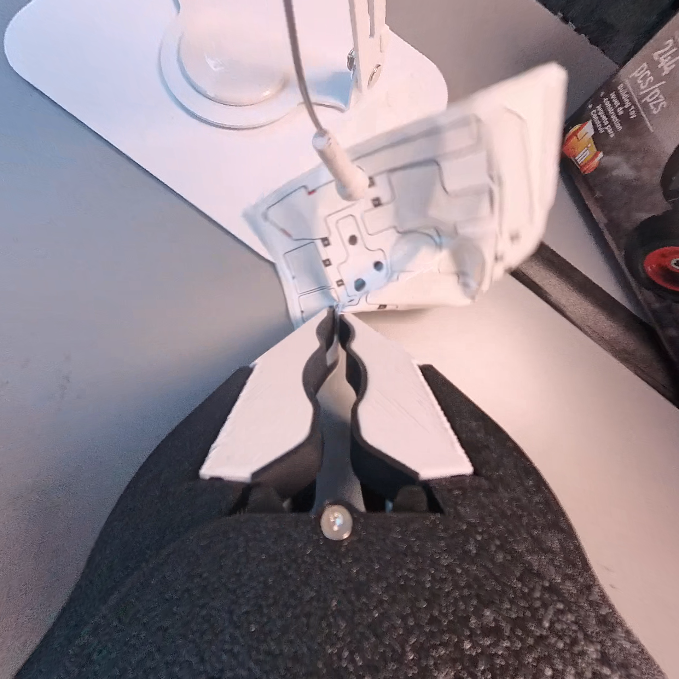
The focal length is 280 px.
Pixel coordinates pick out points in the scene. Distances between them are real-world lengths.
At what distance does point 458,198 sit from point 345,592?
0.131 m

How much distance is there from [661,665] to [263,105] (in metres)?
0.378

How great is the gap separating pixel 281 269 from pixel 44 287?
0.125 m

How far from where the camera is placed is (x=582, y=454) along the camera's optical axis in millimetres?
164

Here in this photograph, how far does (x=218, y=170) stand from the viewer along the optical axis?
16.3 centimetres

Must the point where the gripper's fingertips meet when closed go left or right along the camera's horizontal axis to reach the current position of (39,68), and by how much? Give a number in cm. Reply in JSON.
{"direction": "left", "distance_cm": 17.0}

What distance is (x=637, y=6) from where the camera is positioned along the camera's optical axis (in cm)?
111.9

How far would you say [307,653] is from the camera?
0.038 meters

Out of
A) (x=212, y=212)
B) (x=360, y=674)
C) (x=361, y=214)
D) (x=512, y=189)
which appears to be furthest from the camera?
(x=212, y=212)

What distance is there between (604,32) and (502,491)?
73.56 inches

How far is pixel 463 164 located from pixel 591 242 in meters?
0.134

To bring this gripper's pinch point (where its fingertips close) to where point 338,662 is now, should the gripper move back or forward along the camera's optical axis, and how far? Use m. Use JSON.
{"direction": "back", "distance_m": 0.115}

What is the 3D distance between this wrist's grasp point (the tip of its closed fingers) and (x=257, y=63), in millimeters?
154

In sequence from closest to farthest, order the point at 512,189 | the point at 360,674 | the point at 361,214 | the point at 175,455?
the point at 360,674 → the point at 175,455 → the point at 512,189 → the point at 361,214

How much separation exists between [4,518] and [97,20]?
275 mm

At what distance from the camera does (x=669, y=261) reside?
0.153 m

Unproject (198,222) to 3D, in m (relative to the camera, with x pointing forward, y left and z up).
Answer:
(0.162, 0.081, 0.067)

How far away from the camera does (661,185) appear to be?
14.4 cm

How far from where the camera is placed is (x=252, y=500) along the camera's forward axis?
0.191ft

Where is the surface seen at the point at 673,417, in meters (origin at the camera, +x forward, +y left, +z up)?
(0.172, -0.201, -0.047)

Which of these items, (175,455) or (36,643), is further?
(36,643)

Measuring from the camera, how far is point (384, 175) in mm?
122

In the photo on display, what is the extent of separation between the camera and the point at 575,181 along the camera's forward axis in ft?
0.592

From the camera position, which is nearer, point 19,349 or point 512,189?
point 512,189

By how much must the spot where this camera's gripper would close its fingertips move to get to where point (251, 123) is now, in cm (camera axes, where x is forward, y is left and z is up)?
(1.1, 5.1, 11.0)

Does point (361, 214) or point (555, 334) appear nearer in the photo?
point (361, 214)

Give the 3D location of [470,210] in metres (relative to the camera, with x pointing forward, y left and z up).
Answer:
(0.118, -0.054, 0.054)
